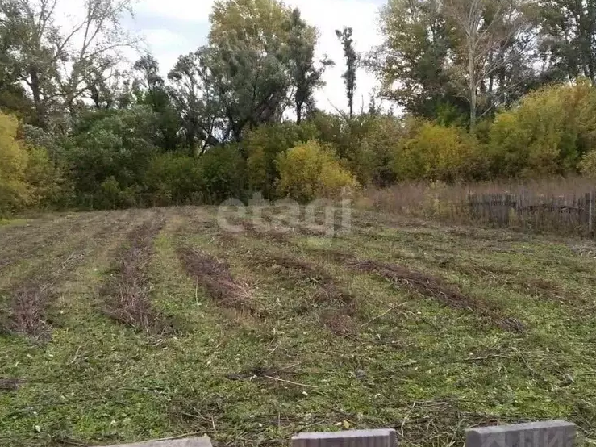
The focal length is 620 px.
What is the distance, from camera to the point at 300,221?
1492 centimetres

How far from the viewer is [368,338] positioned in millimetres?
4586

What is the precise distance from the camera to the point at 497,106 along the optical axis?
1094 inches

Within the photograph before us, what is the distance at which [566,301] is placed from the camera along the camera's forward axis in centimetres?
565

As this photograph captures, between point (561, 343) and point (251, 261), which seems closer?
point (561, 343)

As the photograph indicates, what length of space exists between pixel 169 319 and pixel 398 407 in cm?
255

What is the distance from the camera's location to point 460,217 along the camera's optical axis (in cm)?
1426

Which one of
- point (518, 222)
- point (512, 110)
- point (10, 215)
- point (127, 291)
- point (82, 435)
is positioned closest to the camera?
point (82, 435)

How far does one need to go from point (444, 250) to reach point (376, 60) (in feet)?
76.6

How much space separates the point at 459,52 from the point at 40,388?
2887 cm

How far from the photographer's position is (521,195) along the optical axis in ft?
40.4

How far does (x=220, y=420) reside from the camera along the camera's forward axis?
124 inches

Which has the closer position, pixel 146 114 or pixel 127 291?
pixel 127 291

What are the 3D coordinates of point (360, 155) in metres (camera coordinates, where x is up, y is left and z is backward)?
(2.93, -2.70, -26.49)

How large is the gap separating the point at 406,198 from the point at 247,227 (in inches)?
223

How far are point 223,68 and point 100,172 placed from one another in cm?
724

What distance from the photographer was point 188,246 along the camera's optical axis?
1029 centimetres

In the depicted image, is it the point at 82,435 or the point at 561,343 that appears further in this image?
the point at 561,343

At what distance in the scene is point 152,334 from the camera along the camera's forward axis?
4787 millimetres

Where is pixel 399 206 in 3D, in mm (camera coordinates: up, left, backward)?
(487, -2844, -17322)

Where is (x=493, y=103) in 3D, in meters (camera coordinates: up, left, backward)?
(5.46, -8.88, -28.18)

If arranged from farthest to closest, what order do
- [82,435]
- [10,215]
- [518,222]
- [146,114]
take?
[146,114], [10,215], [518,222], [82,435]

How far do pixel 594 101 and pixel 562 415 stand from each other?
19.6 metres
